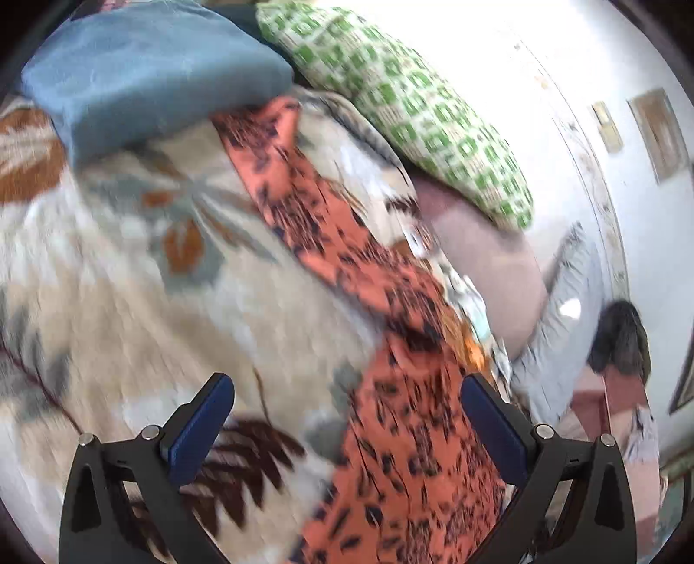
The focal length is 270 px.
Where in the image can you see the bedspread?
(109,282)

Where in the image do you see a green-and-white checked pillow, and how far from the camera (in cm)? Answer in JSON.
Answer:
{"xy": [404, 104], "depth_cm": 33.1}

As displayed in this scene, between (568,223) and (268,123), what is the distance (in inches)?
36.22

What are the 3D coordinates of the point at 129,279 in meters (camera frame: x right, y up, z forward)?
(-0.119, 0.011, 0.110)

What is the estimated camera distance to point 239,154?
20.7 cm

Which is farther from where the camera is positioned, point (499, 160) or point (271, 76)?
point (499, 160)

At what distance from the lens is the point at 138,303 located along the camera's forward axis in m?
0.111

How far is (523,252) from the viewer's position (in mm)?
553

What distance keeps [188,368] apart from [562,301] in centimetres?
80.1

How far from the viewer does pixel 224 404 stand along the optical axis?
9.6cm

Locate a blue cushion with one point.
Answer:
[152,74]

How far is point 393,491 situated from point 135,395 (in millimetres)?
207

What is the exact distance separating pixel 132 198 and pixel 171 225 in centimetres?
3.7

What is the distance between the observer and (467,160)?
0.381 meters

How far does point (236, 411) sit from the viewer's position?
0.135m

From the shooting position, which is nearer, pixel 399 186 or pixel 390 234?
pixel 390 234

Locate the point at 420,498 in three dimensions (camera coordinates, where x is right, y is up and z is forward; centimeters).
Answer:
(7.4, -19.9, 20.4)

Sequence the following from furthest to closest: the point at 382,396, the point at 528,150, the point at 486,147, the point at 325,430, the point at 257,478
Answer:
the point at 528,150 > the point at 486,147 > the point at 382,396 > the point at 325,430 > the point at 257,478

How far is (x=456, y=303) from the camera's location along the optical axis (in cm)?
49.2

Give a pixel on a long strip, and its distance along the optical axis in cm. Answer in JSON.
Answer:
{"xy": [330, 243], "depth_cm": 25.5}

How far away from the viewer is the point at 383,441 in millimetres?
206
